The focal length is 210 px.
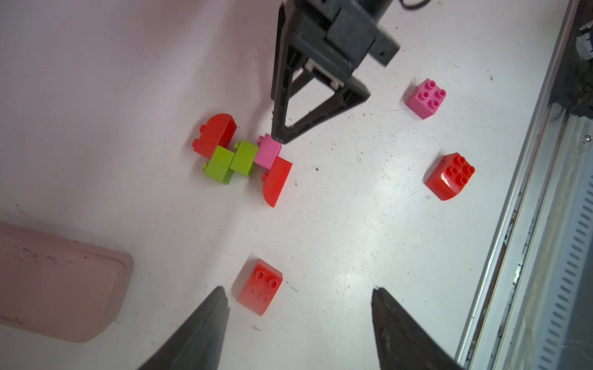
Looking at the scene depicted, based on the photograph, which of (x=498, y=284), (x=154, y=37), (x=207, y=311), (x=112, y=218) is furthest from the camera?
(x=498, y=284)

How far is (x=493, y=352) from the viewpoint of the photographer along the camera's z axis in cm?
25.6

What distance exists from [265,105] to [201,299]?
21.9cm

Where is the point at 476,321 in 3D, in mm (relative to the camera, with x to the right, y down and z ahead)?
(223, 162, 257)

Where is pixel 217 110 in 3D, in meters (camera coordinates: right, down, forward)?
(-0.094, -0.080, 0.245)

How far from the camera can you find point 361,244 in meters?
0.250

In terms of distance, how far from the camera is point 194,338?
0.067 meters

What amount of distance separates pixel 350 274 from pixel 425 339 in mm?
190

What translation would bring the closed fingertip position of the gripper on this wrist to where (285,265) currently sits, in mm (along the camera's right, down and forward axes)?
(-13, 39, 142)

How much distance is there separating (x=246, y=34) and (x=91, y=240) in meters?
0.278

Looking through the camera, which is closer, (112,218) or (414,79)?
(112,218)

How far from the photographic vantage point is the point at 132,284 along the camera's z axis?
0.217 meters

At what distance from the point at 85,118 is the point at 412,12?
426 mm

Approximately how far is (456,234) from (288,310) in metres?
0.228

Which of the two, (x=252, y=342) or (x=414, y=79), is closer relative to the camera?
(x=252, y=342)

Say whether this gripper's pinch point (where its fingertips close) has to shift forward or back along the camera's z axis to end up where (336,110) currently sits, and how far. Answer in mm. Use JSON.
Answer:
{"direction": "forward", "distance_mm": 67}

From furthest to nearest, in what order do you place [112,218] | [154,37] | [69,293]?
1. [154,37]
2. [112,218]
3. [69,293]

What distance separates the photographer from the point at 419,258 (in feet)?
0.841

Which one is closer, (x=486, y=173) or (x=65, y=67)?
(x=65, y=67)

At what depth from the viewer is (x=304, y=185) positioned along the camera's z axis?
24.8 centimetres

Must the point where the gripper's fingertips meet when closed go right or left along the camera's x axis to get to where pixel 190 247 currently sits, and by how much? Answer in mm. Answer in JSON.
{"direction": "left", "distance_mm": 116}

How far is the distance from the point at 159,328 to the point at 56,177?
18.5 centimetres

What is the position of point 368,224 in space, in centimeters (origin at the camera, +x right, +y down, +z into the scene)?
(8.8, 4.9, 25.3)

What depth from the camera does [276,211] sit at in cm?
24.2

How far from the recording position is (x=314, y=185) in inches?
9.83

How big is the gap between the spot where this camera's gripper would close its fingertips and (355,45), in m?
0.134

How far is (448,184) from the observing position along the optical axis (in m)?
0.250
